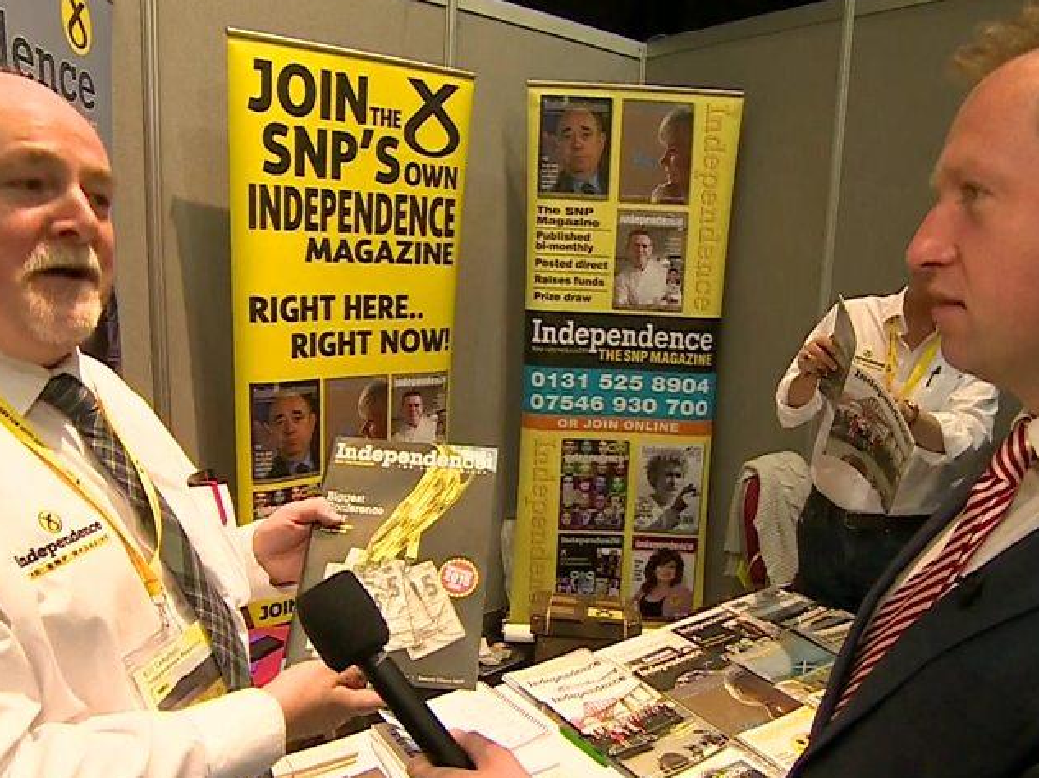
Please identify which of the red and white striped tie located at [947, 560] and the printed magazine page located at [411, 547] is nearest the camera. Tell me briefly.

Should be the red and white striped tie.

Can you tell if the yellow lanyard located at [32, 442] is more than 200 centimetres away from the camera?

No.

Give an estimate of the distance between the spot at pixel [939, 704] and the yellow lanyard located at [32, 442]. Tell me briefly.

Estimated: 77.7 centimetres.

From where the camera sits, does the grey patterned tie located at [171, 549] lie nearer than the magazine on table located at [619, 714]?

Yes.

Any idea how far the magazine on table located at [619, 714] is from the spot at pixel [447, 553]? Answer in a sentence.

It's about 30.4 centimetres.

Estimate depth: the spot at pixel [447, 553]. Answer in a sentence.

The spot at pixel [447, 553] sits about 106.6 centimetres away.

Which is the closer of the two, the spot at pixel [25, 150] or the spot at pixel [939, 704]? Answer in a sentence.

The spot at pixel [939, 704] is nearer the lens.

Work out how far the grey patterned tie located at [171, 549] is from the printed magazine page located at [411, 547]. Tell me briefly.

Straight line: 25.1 centimetres.

